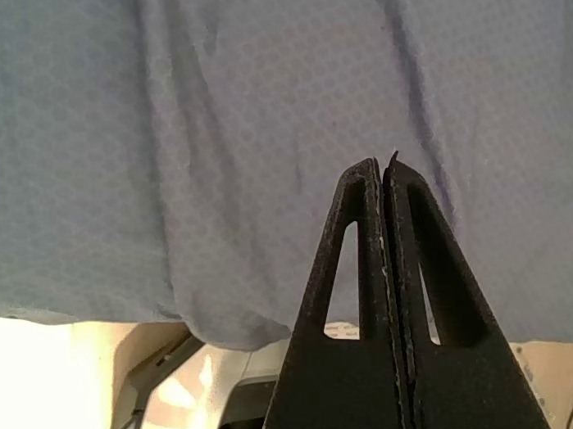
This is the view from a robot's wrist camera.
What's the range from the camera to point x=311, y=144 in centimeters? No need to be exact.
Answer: Approx. 27cm.
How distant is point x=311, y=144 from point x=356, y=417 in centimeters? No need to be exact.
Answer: Approx. 21cm.
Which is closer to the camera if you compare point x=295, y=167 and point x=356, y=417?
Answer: Point x=356, y=417.
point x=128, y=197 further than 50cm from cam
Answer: No.
